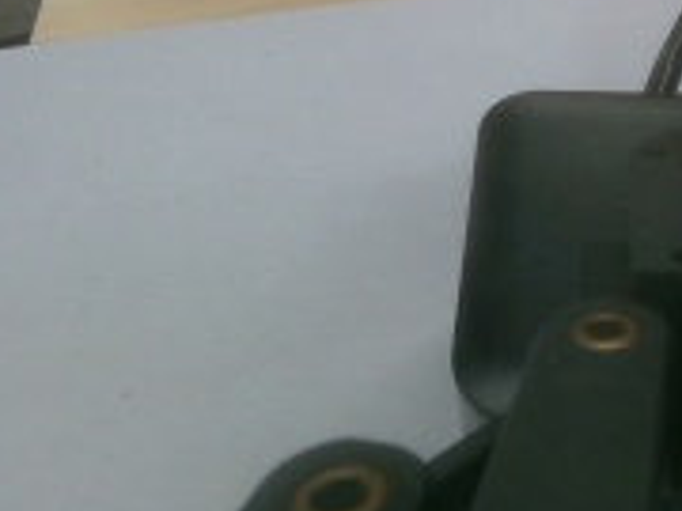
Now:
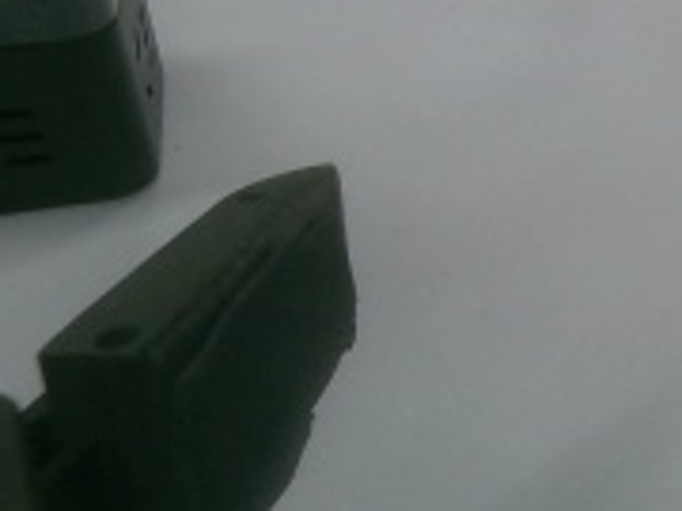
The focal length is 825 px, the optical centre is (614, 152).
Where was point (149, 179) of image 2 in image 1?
out of view
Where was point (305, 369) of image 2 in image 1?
on the gripper
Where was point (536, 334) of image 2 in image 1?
out of view
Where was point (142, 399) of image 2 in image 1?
on the gripper
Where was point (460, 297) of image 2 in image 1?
out of view
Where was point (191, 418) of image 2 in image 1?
on the gripper
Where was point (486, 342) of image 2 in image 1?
out of view
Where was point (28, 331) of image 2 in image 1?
out of view
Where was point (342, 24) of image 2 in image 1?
out of view
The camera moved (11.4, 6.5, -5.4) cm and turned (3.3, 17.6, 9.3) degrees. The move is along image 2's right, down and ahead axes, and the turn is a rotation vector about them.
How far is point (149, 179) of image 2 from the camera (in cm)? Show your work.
Match in image 1: out of view, so can't triangulate
Depth ≈ 19.9 cm
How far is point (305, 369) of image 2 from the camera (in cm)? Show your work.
Match in image 1: it moves with the camera, so can't triangulate
Depth ≈ 7.8 cm
